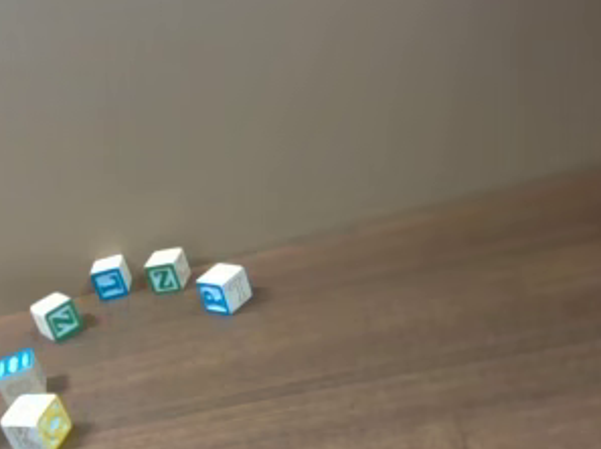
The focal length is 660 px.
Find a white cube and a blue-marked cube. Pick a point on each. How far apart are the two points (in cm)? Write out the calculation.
White cube: at (221, 284), depth: about 52.7 cm
Blue-marked cube: at (19, 373), depth: about 49.1 cm
Gap across the image: about 16.5 cm
Depth gap = 52.7 - 49.1 = 3.6 cm
Distance = sqrt(gap across the image^2 + depth gap^2) = sqrt(16.5^2 + 3.6^2) = 16.9 cm
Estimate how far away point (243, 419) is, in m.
0.412
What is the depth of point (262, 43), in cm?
55.7
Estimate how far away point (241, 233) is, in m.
0.634
